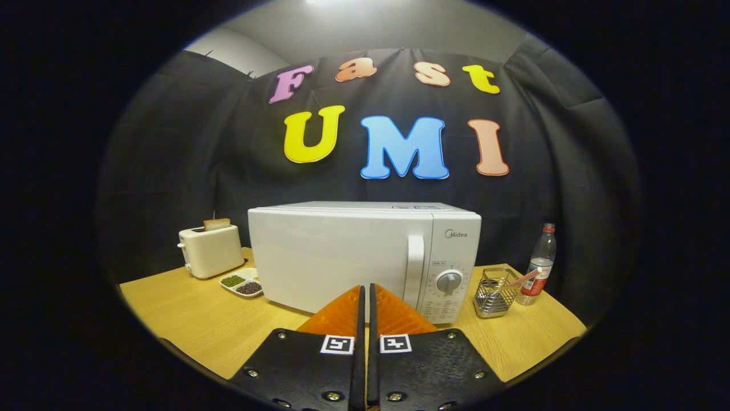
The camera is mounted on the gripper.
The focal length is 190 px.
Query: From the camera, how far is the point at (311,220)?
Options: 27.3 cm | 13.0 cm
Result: 27.3 cm
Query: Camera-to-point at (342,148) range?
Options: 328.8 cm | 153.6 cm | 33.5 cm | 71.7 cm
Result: 71.7 cm
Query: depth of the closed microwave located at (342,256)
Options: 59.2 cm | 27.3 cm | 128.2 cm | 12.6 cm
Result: 27.3 cm
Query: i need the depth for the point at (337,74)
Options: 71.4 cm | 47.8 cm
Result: 71.4 cm
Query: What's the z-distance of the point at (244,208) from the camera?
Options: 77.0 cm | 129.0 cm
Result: 77.0 cm
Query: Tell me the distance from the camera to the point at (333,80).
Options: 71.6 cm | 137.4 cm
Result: 71.6 cm
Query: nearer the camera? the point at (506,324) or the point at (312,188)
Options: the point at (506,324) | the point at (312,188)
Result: the point at (506,324)
